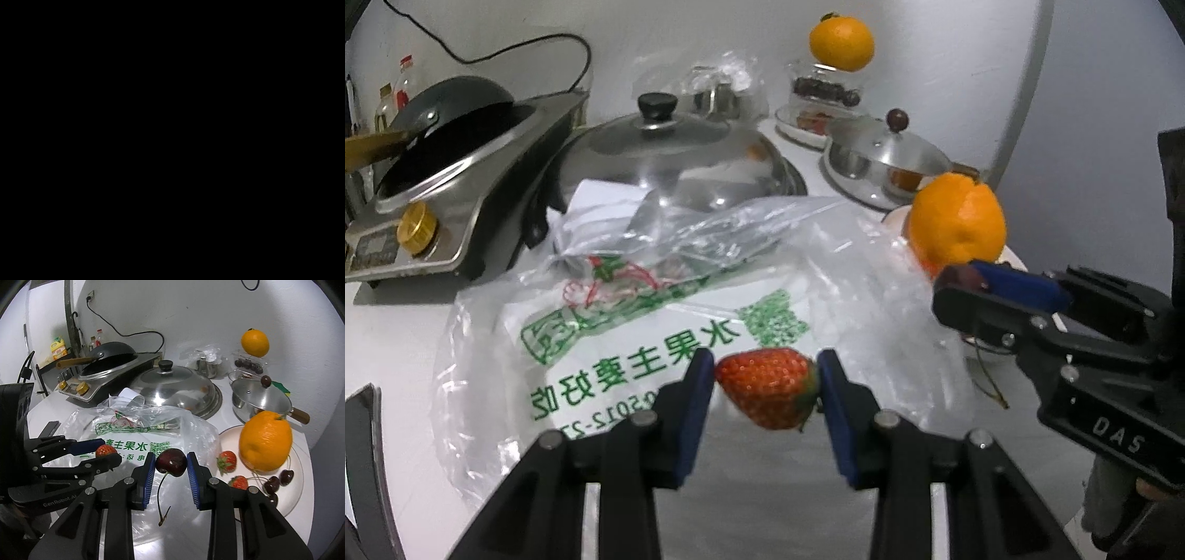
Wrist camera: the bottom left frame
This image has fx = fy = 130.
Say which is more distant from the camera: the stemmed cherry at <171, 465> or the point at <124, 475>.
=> The point at <124, 475>.
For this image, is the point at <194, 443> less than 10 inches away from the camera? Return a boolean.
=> True
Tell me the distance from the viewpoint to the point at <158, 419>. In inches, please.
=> 9.4 inches.
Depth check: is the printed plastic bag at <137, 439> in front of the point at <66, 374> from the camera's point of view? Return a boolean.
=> True
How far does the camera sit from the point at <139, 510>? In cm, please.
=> 6.6 centimeters.
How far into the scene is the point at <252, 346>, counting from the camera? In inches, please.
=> 11.4 inches.
